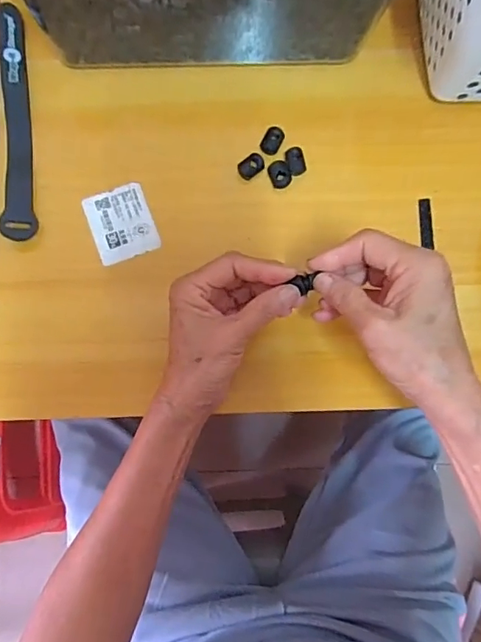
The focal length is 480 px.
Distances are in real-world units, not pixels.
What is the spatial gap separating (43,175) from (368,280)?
0.270 metres

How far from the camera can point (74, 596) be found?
280mm

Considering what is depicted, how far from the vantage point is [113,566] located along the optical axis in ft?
0.951

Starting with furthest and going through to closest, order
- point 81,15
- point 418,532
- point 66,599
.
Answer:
point 418,532 > point 81,15 > point 66,599

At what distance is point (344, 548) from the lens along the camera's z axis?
49.9 cm

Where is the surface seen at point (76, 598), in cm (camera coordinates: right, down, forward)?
(-10.3, 17.4, 27.9)

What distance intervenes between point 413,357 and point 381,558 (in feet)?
1.023

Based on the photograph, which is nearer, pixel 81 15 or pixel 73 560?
pixel 73 560

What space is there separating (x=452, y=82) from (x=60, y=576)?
46.3 centimetres

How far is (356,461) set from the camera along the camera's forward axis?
573mm

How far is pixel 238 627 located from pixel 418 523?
22.5 cm

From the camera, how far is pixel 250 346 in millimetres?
375

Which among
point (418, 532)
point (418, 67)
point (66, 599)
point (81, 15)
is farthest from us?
point (418, 532)

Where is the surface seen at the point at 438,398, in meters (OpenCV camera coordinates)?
(0.112, 0.045, 0.277)

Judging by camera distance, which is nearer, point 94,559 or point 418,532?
point 94,559

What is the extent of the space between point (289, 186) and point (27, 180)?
21.2 cm

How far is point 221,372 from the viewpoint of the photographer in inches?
12.18

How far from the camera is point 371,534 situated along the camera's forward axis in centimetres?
50.3

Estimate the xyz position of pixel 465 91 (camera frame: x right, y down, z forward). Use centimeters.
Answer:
(17.5, -17.8, 40.7)

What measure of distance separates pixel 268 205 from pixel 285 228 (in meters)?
0.025

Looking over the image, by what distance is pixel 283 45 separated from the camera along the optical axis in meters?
0.419

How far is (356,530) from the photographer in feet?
1.675

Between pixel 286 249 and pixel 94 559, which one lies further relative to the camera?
pixel 286 249
